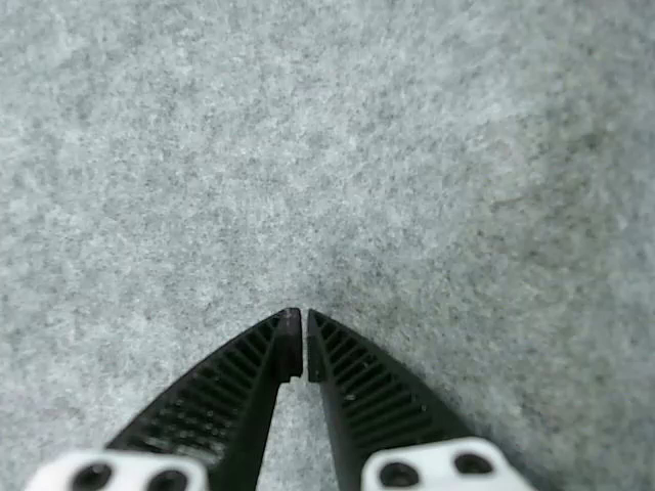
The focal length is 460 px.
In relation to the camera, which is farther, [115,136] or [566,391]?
[115,136]

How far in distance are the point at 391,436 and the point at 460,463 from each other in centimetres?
1.3

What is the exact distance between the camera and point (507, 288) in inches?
5.75

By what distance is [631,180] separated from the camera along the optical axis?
143mm

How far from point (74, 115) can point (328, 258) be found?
0.370 ft

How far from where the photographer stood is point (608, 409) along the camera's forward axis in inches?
5.48

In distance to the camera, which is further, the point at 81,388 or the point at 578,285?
the point at 81,388

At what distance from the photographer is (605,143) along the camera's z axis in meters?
0.145

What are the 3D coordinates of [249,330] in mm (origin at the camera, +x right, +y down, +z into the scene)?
(-17, 23, 119)

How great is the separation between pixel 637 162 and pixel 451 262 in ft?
0.208

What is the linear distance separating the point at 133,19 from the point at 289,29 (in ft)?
0.201

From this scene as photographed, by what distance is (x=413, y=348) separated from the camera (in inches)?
5.89

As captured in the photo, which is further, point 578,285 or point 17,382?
point 17,382

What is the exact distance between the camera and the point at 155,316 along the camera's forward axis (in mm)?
167

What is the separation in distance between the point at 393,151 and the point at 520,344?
2.87 inches

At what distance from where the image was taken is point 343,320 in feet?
0.508

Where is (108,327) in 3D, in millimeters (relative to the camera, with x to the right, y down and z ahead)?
(-75, 31, 170)

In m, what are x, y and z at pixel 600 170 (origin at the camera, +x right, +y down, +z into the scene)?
(0.088, -0.022, 0.145)

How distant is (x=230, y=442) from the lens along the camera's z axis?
8.5cm

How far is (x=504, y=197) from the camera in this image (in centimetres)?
14.8

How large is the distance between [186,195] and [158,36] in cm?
6.2
